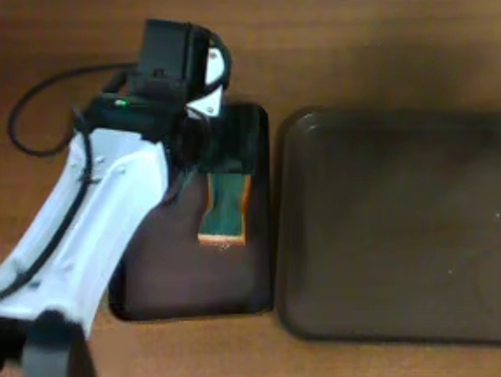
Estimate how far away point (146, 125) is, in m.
0.601
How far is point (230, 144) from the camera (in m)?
0.793
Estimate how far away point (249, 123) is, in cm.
81.8
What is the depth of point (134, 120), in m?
0.605
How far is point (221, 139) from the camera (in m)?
0.793
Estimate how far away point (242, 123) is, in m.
0.792
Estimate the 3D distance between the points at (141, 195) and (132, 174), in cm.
2.1
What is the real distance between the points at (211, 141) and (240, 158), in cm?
4.4
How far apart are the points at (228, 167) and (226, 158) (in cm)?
0.9
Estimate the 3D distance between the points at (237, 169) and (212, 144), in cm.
4.0
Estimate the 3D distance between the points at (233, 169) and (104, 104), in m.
0.195
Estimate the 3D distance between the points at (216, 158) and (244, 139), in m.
0.037
